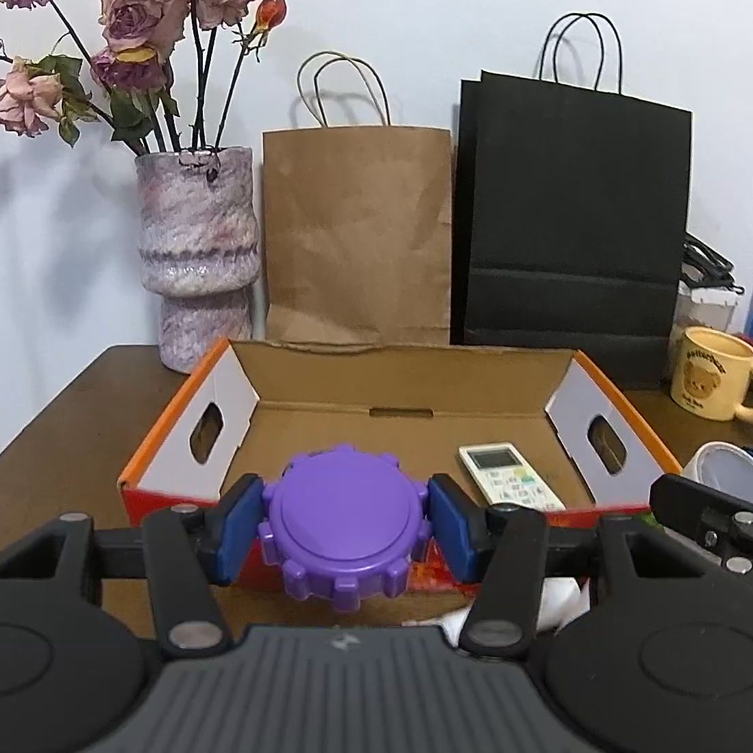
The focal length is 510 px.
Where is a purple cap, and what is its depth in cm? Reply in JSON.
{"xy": [344, 529], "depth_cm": 13.5}
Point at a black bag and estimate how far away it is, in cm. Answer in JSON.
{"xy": [573, 182], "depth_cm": 46.3}
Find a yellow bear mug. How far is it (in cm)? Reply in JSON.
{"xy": [713, 371], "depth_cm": 44.7}
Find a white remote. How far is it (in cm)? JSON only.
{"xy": [500, 470], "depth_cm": 36.6}
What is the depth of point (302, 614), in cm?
26.2
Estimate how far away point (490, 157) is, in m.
0.461
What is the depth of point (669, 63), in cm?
49.0
